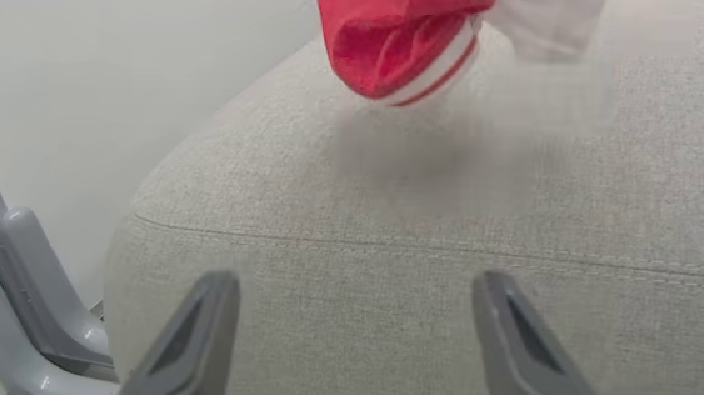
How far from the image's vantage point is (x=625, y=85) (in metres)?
0.37

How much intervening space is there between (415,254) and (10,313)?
51.4cm

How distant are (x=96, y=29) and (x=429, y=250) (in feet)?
1.92

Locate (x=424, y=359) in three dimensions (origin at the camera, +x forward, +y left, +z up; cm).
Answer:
(30.3, -3.7, -8.2)

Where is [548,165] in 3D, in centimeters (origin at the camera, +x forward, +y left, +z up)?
(31.8, -10.3, 1.7)

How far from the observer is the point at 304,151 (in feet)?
1.25

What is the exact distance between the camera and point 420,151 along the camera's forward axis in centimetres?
35.0

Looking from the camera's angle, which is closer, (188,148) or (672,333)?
(672,333)

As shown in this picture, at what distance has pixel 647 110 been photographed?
339 millimetres

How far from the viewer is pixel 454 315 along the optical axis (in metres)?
0.29

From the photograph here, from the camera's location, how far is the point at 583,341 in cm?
27.1

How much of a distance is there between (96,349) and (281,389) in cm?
42.4

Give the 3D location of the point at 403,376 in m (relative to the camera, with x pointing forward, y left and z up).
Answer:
(0.311, -0.027, -0.093)

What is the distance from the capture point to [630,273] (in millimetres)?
268

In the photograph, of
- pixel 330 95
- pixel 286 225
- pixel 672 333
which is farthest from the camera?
pixel 330 95

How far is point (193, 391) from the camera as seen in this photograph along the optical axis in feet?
0.27

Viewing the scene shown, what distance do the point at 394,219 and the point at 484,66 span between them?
0.520ft

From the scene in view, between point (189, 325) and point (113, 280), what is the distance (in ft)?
1.12

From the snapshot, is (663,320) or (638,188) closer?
(663,320)

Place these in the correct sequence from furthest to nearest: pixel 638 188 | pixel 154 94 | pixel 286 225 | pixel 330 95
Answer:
pixel 154 94, pixel 330 95, pixel 286 225, pixel 638 188

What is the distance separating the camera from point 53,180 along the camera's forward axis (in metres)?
0.68

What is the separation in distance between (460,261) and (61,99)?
55.8 cm
